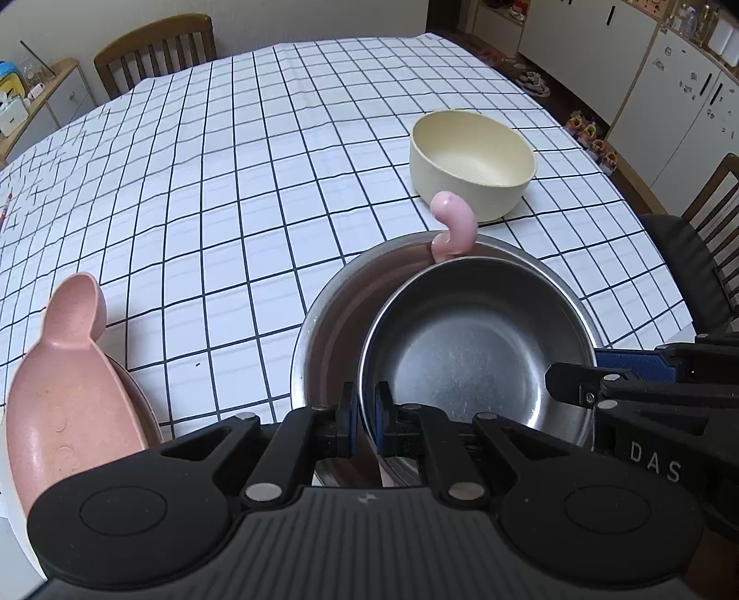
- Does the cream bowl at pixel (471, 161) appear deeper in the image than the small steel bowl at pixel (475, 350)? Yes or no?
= Yes.
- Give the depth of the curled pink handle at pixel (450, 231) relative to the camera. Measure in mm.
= 173
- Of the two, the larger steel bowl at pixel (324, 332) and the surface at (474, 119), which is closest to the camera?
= larger steel bowl at pixel (324, 332)
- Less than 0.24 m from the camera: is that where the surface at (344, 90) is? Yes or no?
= No.
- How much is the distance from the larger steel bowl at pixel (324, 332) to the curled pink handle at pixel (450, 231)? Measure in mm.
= 84
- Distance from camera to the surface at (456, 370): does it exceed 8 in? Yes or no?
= No.
